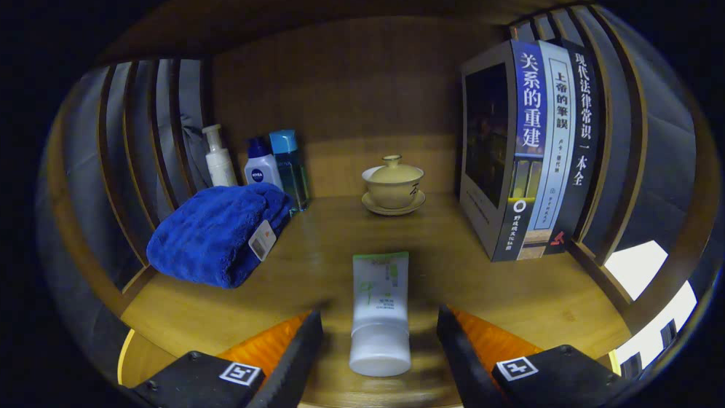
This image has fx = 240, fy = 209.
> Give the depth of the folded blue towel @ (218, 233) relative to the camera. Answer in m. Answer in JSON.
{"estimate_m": 0.222}
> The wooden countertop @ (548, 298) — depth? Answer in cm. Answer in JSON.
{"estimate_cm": 15.4}
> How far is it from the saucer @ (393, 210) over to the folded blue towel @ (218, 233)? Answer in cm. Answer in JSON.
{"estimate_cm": 21.9}
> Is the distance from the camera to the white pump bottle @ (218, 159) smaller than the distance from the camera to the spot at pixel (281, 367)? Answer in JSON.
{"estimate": false}
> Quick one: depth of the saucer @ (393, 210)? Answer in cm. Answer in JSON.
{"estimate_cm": 31.4}
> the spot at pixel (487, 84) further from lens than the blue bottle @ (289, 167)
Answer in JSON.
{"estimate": false}
